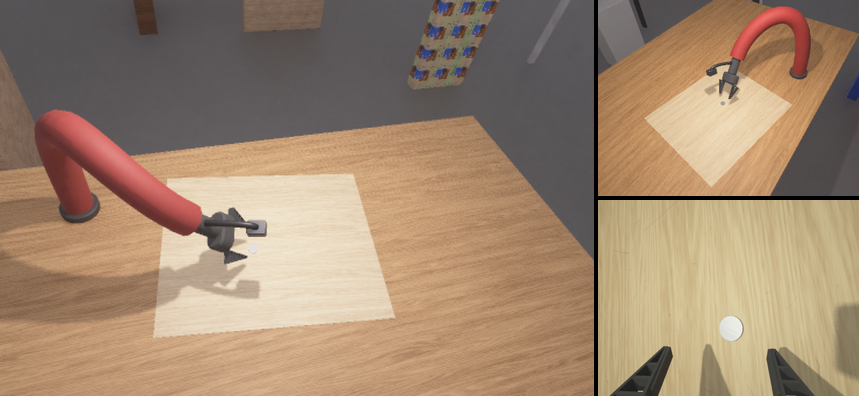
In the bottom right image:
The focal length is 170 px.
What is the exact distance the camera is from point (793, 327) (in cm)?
13.9

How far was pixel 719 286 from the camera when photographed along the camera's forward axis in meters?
0.167

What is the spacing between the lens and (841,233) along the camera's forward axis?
13.6 centimetres

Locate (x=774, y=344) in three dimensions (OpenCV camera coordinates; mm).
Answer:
(38, 39, 143)

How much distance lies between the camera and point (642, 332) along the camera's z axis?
0.193 metres

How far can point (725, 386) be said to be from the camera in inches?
6.02

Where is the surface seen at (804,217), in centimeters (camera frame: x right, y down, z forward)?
(6.5, -6.8, 14.7)

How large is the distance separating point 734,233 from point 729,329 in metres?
0.092

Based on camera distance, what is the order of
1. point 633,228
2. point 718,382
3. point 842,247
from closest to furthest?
point 842,247 → point 718,382 → point 633,228

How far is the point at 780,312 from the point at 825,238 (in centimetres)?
6.9

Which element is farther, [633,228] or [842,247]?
[633,228]

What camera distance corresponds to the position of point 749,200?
16.7 centimetres

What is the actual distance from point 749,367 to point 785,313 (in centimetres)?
5.6

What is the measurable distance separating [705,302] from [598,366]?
0.543 feet

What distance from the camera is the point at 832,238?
0.451ft

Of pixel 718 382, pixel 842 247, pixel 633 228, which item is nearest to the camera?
pixel 842 247

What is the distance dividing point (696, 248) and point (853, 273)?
14.2 cm

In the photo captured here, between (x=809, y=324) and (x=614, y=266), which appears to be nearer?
(x=809, y=324)

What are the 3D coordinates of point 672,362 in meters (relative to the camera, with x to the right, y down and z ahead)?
(-0.057, 0.066, 0.175)

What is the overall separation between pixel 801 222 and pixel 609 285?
235mm

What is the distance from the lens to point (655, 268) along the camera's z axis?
198 mm

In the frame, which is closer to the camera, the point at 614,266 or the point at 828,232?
the point at 828,232

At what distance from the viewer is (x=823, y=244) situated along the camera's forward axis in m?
0.139
